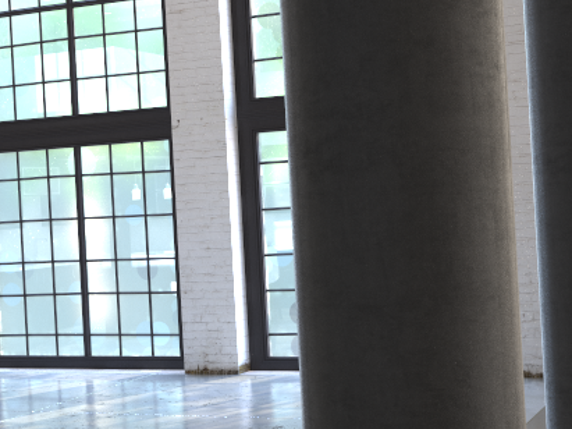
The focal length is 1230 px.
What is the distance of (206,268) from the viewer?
11.3m

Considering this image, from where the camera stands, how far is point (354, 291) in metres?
2.76

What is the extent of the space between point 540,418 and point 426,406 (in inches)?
234

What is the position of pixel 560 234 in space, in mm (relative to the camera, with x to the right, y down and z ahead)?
(1241, 90, 5677)

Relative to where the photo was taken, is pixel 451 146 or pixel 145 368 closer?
pixel 451 146

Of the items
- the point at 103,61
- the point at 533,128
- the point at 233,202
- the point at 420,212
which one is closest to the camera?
the point at 420,212

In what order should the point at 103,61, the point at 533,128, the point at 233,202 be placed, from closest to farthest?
the point at 533,128 < the point at 233,202 < the point at 103,61

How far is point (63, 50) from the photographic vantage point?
12.2 m

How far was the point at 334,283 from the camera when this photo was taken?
9.17 ft

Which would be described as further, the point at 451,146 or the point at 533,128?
the point at 533,128

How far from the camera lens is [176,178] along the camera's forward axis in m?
11.4

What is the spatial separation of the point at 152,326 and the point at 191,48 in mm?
2719

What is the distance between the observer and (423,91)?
2726 mm

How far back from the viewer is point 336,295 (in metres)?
2.79

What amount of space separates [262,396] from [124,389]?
1406 mm

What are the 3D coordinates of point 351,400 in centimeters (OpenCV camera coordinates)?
(15, 42, 278)

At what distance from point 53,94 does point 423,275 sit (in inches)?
393

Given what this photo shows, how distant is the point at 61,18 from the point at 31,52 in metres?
0.48

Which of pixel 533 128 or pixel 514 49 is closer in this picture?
pixel 533 128

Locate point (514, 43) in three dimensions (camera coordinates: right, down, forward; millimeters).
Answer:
(1869, -1401, 10221)

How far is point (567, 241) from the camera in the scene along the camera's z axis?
5.66 meters

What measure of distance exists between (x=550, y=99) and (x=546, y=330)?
42.1 inches

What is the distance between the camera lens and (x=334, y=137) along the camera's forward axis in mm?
2775
